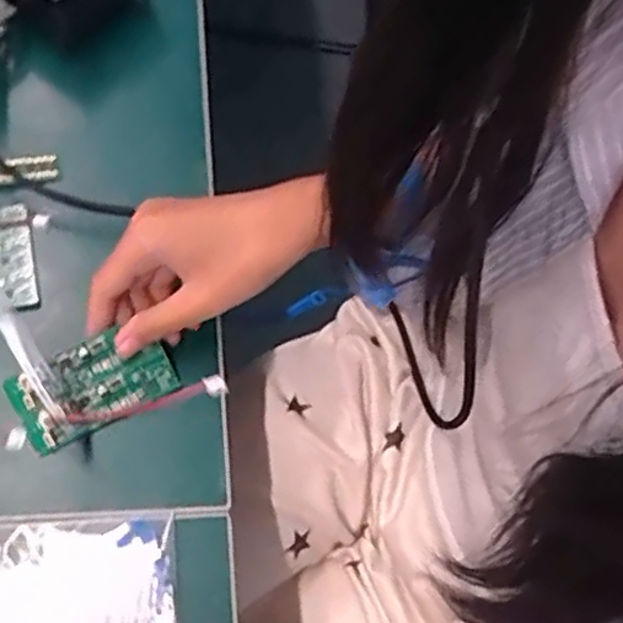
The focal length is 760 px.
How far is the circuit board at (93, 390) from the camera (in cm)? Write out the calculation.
Opposite edges: (20, 420), (167, 347)
Real span ≈ 8.5 cm
Span in the image = √((167 - 20)² + (420 - 347)²) = 164 px
Distance = focal length × real span / span in the image = 760 × 8.5 / 164 = 39.4 cm
